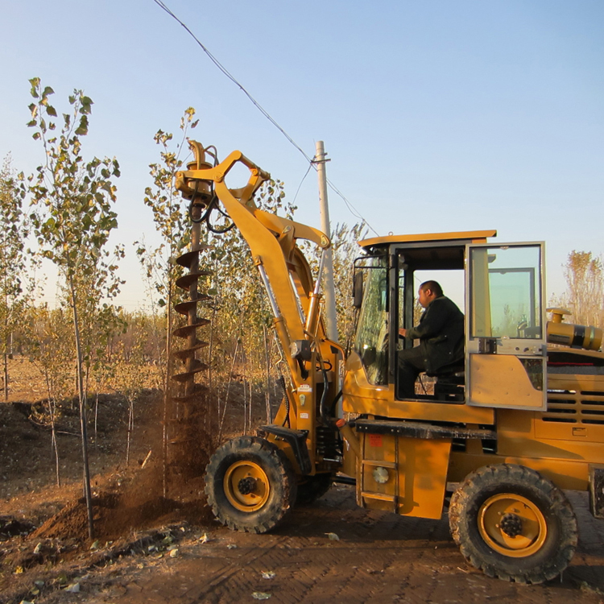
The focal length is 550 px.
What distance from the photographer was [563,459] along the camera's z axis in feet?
16.4

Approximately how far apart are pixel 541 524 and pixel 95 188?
528 cm

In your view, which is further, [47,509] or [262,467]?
[47,509]

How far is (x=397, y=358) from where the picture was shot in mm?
5566

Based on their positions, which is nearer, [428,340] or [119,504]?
[428,340]

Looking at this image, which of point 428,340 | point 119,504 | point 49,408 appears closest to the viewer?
point 428,340

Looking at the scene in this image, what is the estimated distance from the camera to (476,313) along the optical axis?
519cm

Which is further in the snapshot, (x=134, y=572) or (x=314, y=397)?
(x=314, y=397)

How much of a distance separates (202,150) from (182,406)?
340cm

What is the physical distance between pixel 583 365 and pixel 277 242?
3.52 m

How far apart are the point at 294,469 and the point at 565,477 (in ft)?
8.85

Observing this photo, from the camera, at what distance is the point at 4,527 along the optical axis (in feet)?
21.8

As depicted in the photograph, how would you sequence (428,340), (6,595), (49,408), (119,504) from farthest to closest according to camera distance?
(49,408)
(119,504)
(428,340)
(6,595)

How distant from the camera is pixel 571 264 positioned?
1287 inches

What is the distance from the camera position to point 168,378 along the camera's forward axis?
23.7 feet

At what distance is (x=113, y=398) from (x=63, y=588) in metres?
12.3

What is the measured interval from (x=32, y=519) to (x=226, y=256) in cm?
578

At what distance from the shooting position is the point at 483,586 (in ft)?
15.5

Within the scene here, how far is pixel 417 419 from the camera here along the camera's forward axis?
5418 mm

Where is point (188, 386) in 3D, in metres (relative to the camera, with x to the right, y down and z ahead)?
(-1.49, 1.11, 7.24)

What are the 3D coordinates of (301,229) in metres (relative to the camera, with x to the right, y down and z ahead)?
(0.00, -0.89, 6.78)

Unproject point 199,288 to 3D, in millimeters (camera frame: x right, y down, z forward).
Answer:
(-1908, -247, 10219)

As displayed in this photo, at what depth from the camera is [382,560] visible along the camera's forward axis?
529 cm
